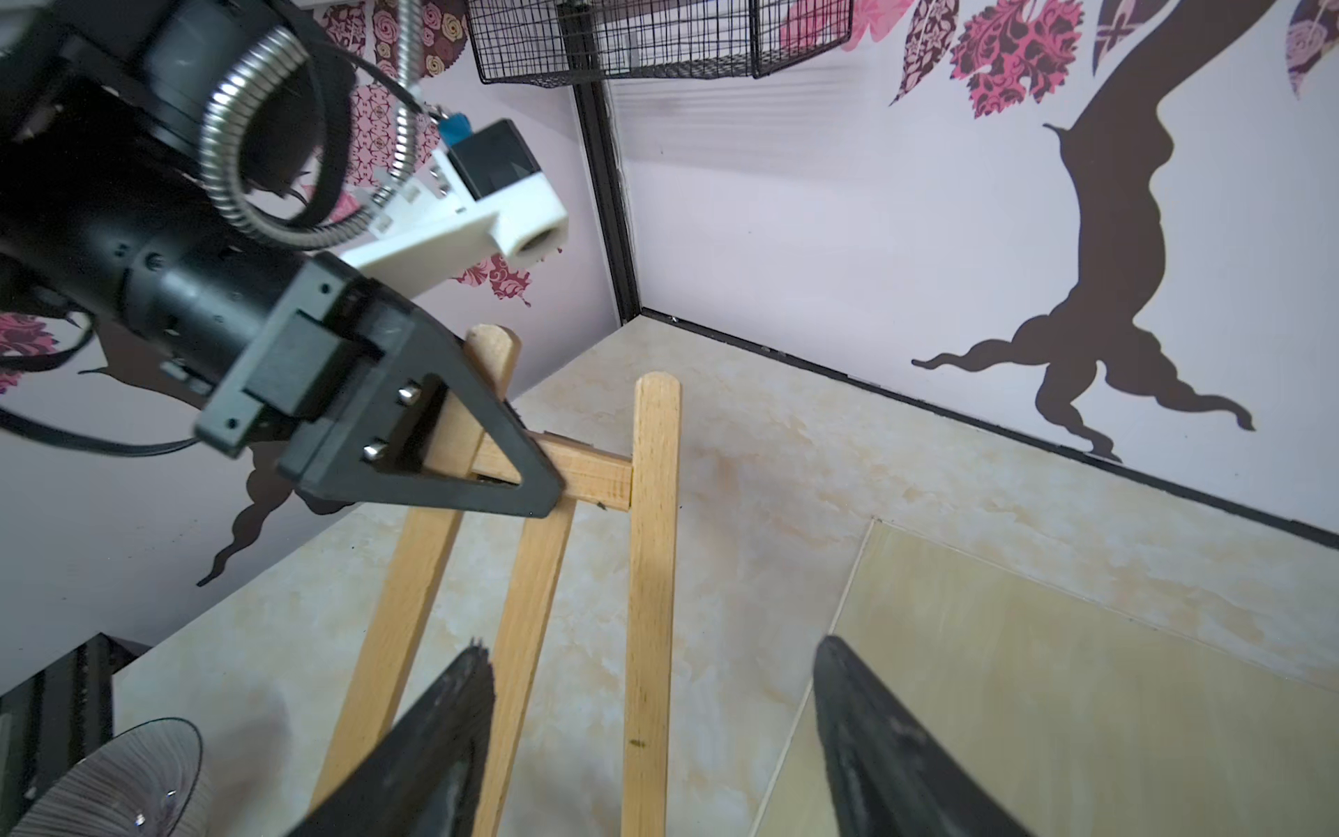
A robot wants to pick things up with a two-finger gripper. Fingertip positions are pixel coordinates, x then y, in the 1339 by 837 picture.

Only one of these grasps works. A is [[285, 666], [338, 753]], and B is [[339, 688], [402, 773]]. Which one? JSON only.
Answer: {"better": "B", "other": "slips"}

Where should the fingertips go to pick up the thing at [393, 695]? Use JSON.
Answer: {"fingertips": [[345, 665], [418, 745]]}

